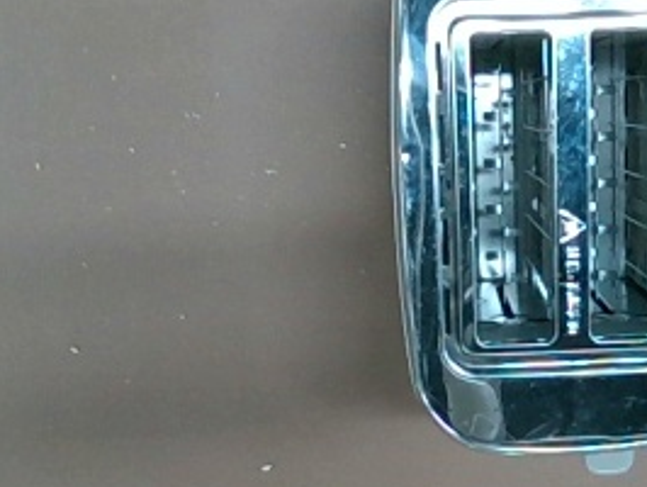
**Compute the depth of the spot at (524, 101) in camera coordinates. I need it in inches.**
Roughly 18.7 inches.

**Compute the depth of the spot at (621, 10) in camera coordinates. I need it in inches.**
Roughly 15.4 inches.

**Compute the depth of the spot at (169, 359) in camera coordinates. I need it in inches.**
Roughly 24.8 inches.

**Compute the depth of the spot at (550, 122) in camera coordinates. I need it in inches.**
Roughly 15.9 inches.

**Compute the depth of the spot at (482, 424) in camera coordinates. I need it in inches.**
Roughly 16.7 inches.

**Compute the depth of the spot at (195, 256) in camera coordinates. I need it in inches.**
Roughly 24.3 inches.

